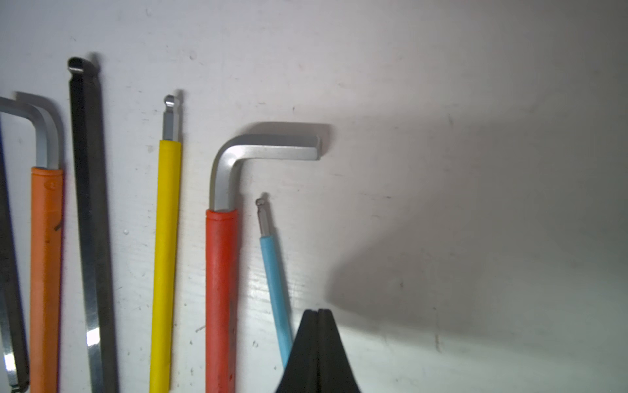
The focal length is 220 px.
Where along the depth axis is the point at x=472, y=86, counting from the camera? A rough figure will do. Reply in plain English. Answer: The point at x=472, y=86 has a depth from the camera of 9 cm.
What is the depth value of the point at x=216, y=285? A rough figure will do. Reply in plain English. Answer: From the viewpoint of this photo, the point at x=216, y=285 is 10 cm away.
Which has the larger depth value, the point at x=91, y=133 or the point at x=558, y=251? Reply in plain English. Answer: When the point at x=91, y=133 and the point at x=558, y=251 are compared by camera distance, the farther is the point at x=91, y=133.
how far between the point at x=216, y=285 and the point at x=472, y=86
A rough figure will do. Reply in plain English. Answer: The distance from the point at x=216, y=285 to the point at x=472, y=86 is 13 cm.
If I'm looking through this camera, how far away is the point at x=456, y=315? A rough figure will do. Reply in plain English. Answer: The point at x=456, y=315 is at a depth of 10 cm.
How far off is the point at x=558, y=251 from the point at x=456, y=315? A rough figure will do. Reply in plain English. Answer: Between the point at x=456, y=315 and the point at x=558, y=251, the distance is 5 cm.
